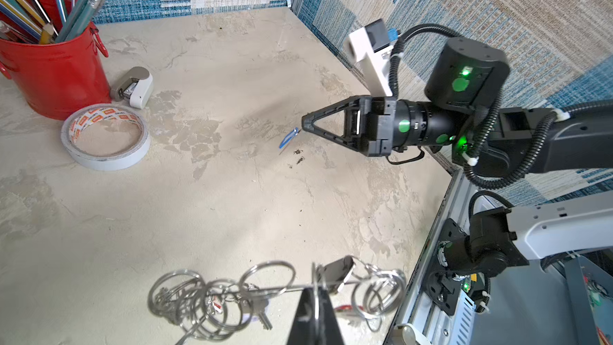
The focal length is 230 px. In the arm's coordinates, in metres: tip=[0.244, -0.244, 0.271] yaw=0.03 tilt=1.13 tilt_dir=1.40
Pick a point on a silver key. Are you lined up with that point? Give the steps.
Silver key: at (262, 314)
Where the gripper would land, going straight down: (230, 330)
Error right in the picture: about 0.037 m
Error up in the picture: about 0.017 m
Picture right, in the arm's axes = (cos(yaw), sin(yaw)) = (cos(0.03), sin(0.03)) = (1.000, 0.030)
Picture up, in the arm's axes = (-sin(yaw), cos(yaw)) = (-0.030, 1.000)
Move = error right * picture right + error up * picture up = 0.037 * (1.000, 0.030) + 0.017 * (-0.030, 1.000) = (0.036, 0.018) m
New position = tip + move = (0.244, -0.244) + (0.036, 0.018) = (0.280, -0.226) m
Distance to move = sqrt(0.036^2 + 0.018^2) = 0.040 m
Lined up (within 0.02 m)? 0.040 >= 0.02, so no
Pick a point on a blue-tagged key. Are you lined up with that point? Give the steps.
Blue-tagged key: at (287, 139)
Where the gripper would land, going straight down: (230, 330)
Error right in the picture: about 0.050 m
Error up in the picture: about 0.289 m
Picture right, in the arm's axes = (cos(yaw), sin(yaw)) = (cos(0.03), sin(0.03)) = (1.000, 0.030)
Picture up, in the arm's axes = (-sin(yaw), cos(yaw)) = (-0.030, 1.000)
Move = error right * picture right + error up * picture up = 0.050 * (1.000, 0.030) + 0.289 * (-0.030, 1.000) = (0.041, 0.290) m
New position = tip + move = (0.244, -0.244) + (0.041, 0.290) = (0.285, 0.046) m
Distance to move = sqrt(0.041^2 + 0.290^2) = 0.293 m
Lined up (within 0.02 m)? 0.293 >= 0.02, so no
